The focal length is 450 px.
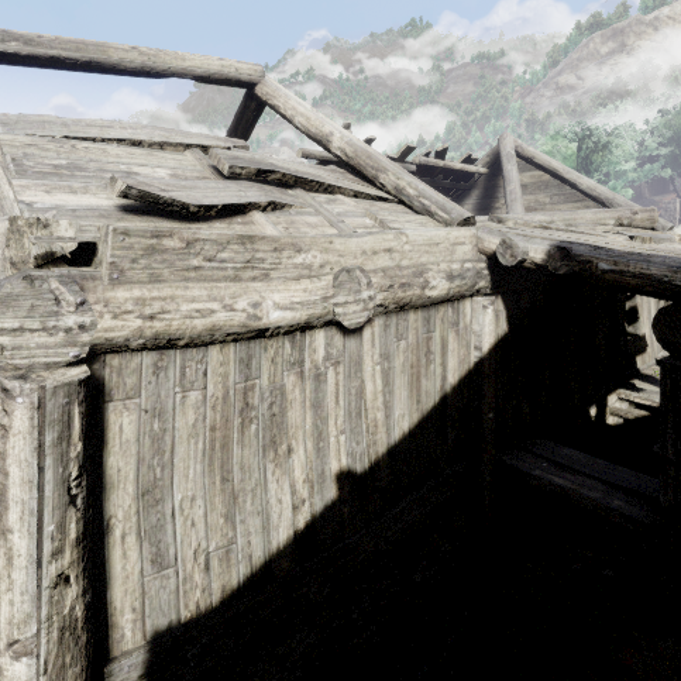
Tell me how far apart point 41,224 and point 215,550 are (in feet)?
8.70

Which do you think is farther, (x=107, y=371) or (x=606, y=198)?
(x=606, y=198)

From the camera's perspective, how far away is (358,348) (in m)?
4.45

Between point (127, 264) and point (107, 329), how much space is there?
46cm

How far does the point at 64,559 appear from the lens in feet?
8.51

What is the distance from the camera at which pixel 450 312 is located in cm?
543

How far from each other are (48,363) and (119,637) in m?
1.96

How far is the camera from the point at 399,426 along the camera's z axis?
4971mm

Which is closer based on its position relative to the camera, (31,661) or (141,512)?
(31,661)

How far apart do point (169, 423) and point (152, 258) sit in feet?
3.86

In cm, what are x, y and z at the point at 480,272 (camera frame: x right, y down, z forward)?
(167, -84, 551)

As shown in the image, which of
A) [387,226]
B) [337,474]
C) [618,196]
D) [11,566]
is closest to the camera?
[11,566]

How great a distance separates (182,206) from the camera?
334 centimetres

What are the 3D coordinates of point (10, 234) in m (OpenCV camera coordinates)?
(-2.04, -0.65, 2.62)

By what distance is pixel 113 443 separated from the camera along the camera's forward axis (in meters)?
2.99

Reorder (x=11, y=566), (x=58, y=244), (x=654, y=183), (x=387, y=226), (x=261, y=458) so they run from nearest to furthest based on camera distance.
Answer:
1. (x=11, y=566)
2. (x=58, y=244)
3. (x=261, y=458)
4. (x=387, y=226)
5. (x=654, y=183)

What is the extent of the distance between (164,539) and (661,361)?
4.73 meters

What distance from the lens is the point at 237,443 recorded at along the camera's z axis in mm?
3625

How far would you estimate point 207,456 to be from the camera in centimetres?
346

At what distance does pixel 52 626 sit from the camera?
2.58 meters

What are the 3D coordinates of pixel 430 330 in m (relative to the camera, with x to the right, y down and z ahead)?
(1.01, -0.13, 5.22)

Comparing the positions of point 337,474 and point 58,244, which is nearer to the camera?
point 58,244

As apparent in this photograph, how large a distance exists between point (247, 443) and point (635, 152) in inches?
2072
